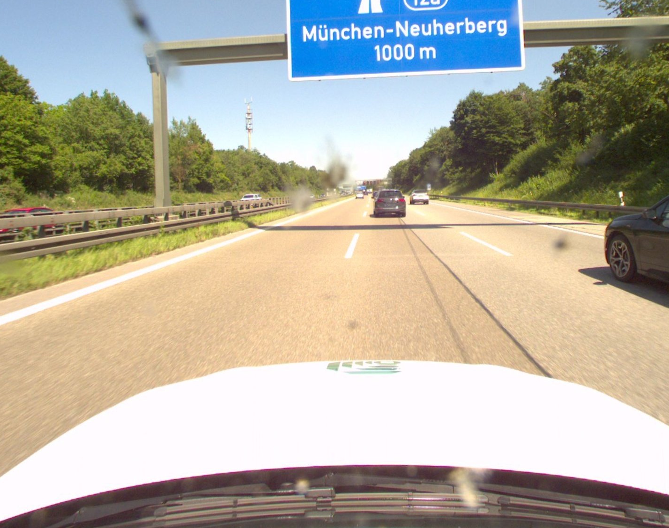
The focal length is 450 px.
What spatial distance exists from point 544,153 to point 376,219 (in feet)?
98.5

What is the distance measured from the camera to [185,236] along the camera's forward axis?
45.7 feet

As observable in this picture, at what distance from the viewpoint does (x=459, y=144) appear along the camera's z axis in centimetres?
6567

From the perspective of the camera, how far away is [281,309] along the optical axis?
616cm

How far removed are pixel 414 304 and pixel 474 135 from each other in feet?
205

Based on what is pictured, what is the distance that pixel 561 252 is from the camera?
10612 millimetres

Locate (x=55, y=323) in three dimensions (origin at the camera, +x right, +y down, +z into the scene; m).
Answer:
(-3.29, 0.65, 5.75)

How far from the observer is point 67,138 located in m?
53.0

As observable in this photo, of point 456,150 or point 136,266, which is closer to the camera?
point 136,266

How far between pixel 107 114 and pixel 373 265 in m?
60.1

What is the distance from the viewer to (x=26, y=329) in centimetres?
562

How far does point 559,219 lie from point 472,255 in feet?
46.5

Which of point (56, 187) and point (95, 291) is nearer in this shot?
point (95, 291)

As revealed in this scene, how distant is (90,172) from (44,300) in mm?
52944

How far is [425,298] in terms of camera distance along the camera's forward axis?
21.3ft

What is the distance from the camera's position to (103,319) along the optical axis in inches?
233

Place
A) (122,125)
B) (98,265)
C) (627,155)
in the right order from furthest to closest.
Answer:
(122,125) > (627,155) > (98,265)

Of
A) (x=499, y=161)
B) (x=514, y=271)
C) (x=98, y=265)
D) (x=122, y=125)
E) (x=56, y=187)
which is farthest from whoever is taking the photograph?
(x=499, y=161)

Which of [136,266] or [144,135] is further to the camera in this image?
[144,135]

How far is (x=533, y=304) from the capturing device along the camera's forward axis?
6.04 meters

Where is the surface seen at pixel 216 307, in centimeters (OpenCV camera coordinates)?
(-157, 54, 639)

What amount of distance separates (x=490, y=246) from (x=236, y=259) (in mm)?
6479

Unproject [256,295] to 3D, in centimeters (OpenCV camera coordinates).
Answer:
(-113, 43, 697)
